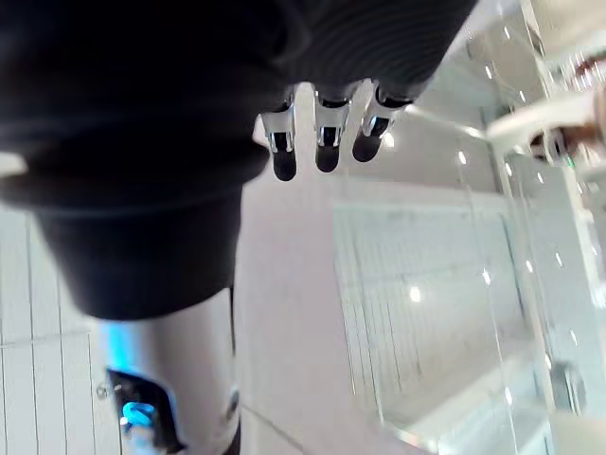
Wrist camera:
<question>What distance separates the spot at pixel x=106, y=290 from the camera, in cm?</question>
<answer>5.2</answer>
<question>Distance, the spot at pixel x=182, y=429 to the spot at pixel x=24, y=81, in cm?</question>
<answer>6.7</answer>
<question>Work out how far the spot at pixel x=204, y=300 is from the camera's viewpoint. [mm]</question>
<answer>68</answer>
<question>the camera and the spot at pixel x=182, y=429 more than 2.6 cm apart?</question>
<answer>Yes</answer>
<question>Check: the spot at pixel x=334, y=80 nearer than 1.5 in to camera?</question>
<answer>No</answer>
